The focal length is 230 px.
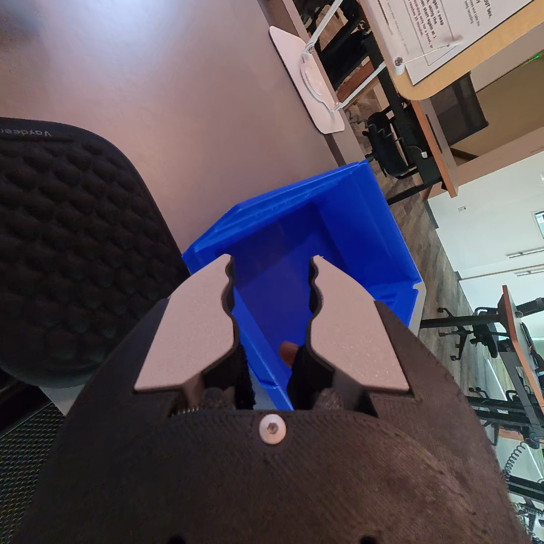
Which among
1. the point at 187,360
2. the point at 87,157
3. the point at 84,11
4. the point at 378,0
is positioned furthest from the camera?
the point at 378,0

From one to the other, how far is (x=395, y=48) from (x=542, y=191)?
4.627 metres

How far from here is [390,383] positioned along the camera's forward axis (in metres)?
0.064

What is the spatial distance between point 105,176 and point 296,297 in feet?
0.784

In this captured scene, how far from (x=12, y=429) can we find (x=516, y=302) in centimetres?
585.9

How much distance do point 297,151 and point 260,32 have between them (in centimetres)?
24.3

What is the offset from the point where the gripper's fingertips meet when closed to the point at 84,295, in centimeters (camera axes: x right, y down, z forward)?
(-12.3, 2.4, 0.8)

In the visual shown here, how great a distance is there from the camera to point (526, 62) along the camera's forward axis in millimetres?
4372

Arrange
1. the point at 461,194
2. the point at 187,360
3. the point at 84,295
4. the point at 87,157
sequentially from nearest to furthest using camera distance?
the point at 187,360
the point at 84,295
the point at 87,157
the point at 461,194

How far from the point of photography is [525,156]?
3.229 meters

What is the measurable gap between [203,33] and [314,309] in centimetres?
43.3

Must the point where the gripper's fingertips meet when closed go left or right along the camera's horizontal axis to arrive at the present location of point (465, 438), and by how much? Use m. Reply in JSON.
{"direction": "right", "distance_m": 0.046}

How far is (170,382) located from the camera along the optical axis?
63mm

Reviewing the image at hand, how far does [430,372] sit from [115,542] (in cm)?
7.8

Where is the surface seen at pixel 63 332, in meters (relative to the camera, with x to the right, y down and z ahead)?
(-0.129, 0.038, 0.141)

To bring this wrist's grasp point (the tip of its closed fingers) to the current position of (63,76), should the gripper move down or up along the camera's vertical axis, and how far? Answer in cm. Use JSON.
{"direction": "up", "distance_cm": 15.7}

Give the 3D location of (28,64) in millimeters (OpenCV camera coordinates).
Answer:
(-191, -163, 179)

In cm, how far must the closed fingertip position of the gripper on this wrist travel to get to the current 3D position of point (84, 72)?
24.7

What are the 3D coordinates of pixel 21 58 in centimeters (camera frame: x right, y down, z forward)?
(-19.4, -16.6, 17.7)

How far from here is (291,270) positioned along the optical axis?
1.055ft

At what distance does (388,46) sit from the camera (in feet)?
1.266

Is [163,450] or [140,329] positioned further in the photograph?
[140,329]

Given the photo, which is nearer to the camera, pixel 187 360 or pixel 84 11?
pixel 187 360

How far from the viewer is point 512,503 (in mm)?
44

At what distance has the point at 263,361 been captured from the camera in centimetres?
19.7

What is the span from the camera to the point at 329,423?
51mm

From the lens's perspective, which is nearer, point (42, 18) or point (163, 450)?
point (163, 450)
